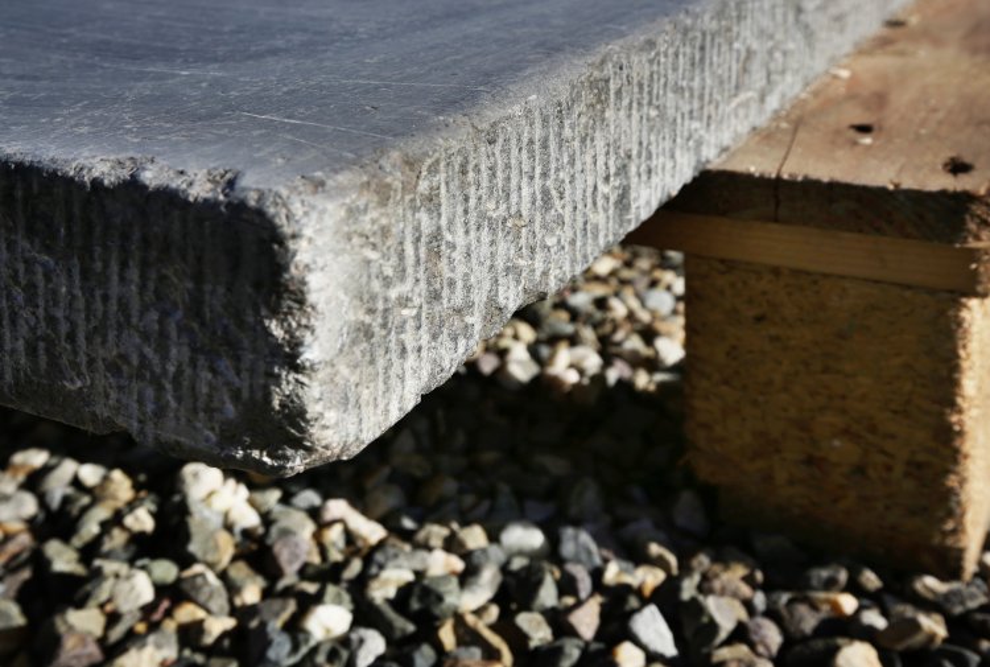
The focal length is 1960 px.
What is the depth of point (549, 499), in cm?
64.2
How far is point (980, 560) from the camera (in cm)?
61.4
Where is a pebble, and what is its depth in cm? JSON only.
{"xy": [914, 633], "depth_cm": 56.3}
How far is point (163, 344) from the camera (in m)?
0.415
